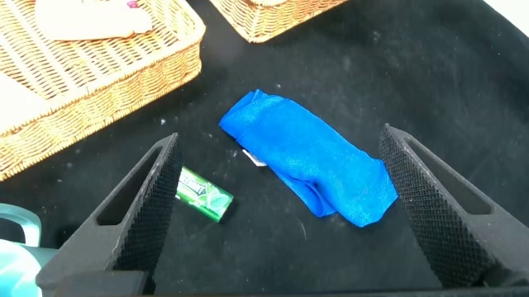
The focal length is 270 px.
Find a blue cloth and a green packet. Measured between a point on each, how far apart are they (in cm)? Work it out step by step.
Blue cloth: at (339, 180), depth ~ 26.8 cm
Green packet: at (199, 193), depth ~ 26.9 cm
Offset across the image ~ 14.1 cm
Depth offset = 26.9 - 26.8 = 0.1 cm
Straight-line distance = sqrt(offset across the image**2 + depth offset**2) = sqrt(14.1**2 + 0.1**2) = 14.1 cm
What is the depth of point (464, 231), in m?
0.071
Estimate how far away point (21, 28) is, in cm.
31.2
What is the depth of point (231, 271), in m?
0.262
